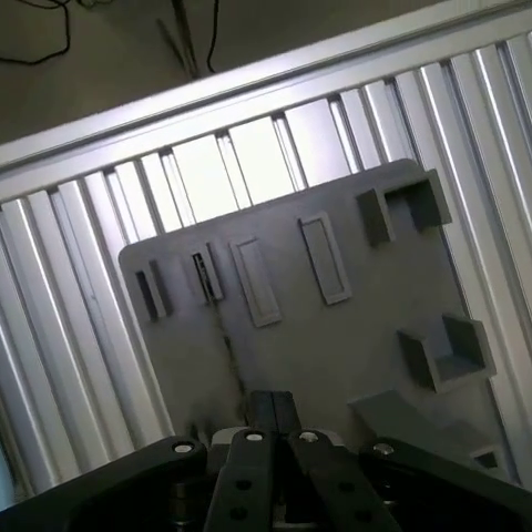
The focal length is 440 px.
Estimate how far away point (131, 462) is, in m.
0.093
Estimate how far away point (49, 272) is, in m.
0.293
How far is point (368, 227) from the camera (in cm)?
28.1
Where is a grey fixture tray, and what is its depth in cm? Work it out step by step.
Location: (331, 276)
Edges: (162, 388), (461, 298)
Span in pixels = √((461 - 162)² + (388 - 298)²) = 312 px
True span ≈ 20.8 cm
Distance from the camera = focal length × true span / span in pixels = 440 × 20.8 / 312 = 29.3 cm
